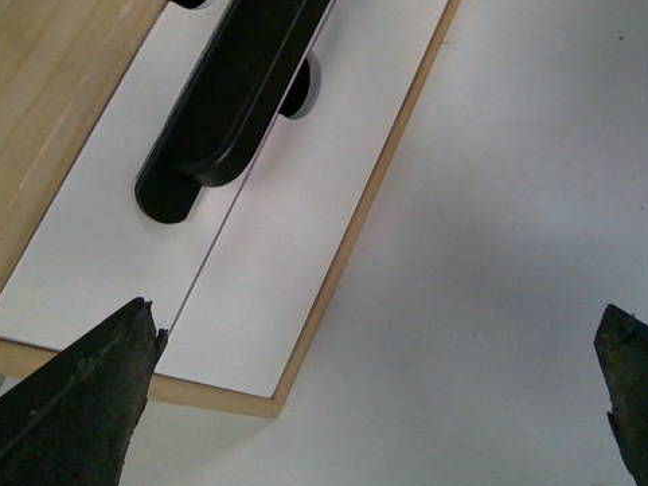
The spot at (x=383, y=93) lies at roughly 34.7 centimetres from the camera.
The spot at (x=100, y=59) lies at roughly 19.1 centimetres from the camera.
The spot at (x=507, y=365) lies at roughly 28.8 centimetres from the camera.
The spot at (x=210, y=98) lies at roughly 21.8 centimetres from the camera.
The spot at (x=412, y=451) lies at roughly 29.6 centimetres from the camera.
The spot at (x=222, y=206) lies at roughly 25.4 centimetres from the camera.
